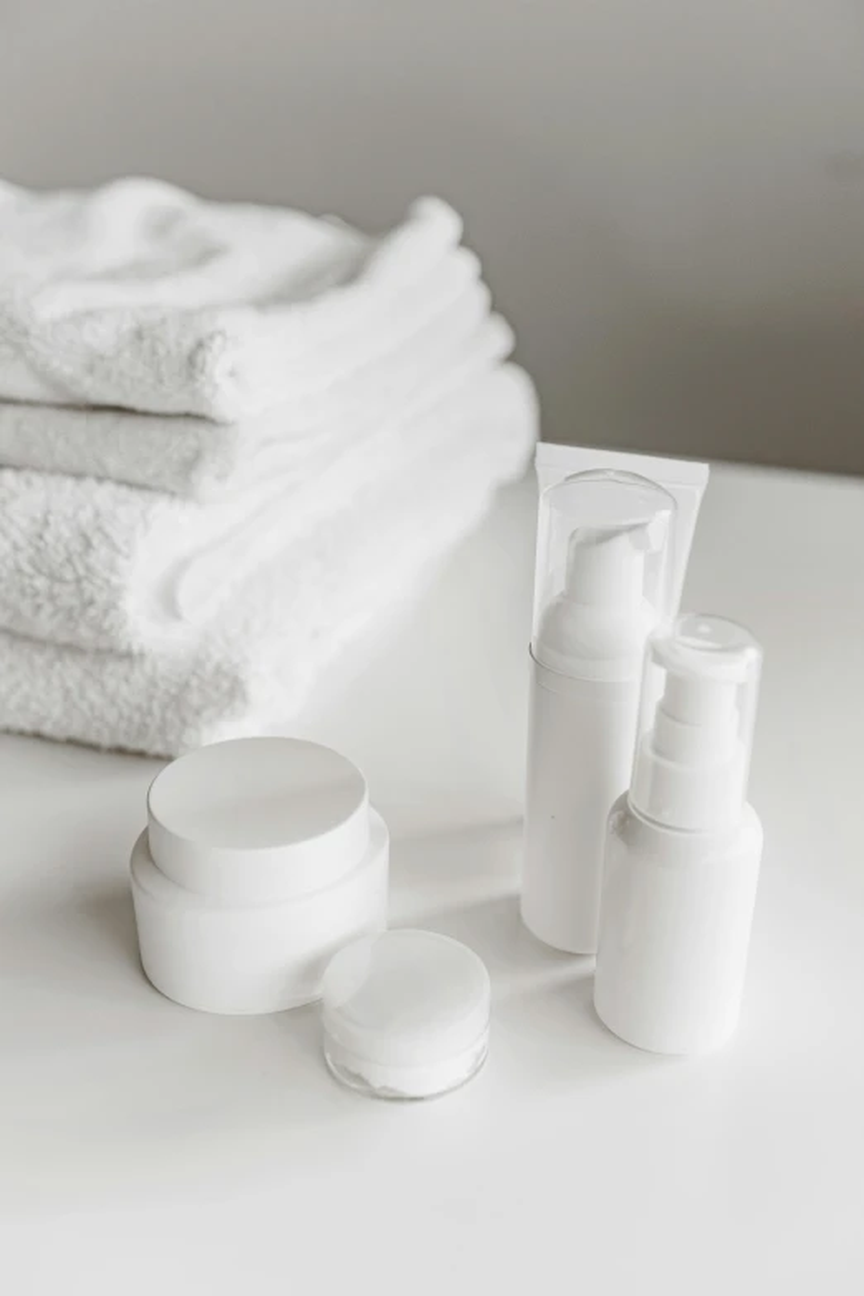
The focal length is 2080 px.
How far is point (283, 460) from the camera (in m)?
0.70
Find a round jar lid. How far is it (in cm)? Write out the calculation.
Position in the image: (259, 820)
Edges: (149, 826), (368, 813)
Apparent size = √((368 − 149)² + (826 − 813)²) = 219 px
Real size ≈ 5.8 cm
Depth = focal length × real size ÷ apparent size = 2080 × 5.8 ÷ 219 = 55.1 cm
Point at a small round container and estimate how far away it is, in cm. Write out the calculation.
Position in the image: (257, 874)
Edges: (191, 1007), (316, 745)
Apparent size = √((316 − 191)² + (1007 − 745)²) = 290 px
Real size ≈ 7.7 cm
Depth = focal length × real size ÷ apparent size = 2080 × 7.7 ÷ 290 = 55.2 cm
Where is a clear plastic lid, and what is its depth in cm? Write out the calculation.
Position in the image: (697, 724)
Edges: (684, 828), (709, 616)
Apparent size = √((709 − 684)² + (828 − 616)²) = 213 px
Real size ≈ 5.3 cm
Depth = focal length × real size ÷ apparent size = 2080 × 5.3 ÷ 213 = 51.8 cm
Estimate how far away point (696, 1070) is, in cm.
54.0
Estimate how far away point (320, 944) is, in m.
0.55
